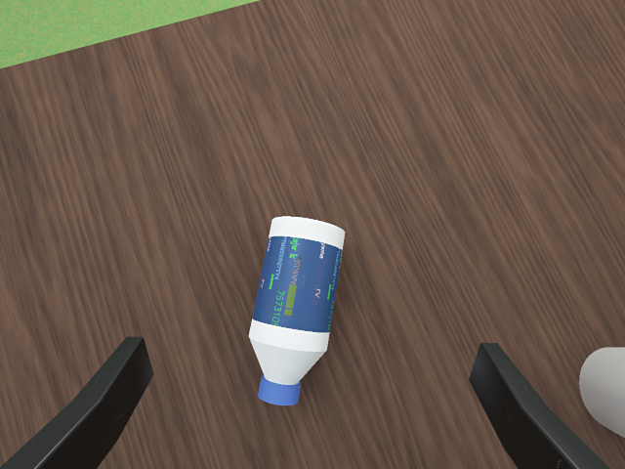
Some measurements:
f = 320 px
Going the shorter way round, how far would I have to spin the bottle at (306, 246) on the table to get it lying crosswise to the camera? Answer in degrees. 80
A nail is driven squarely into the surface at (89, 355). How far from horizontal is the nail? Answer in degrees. 90
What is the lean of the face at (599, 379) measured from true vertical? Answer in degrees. 7
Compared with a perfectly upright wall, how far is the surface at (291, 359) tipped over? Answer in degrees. 56
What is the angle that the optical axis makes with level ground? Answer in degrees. 78
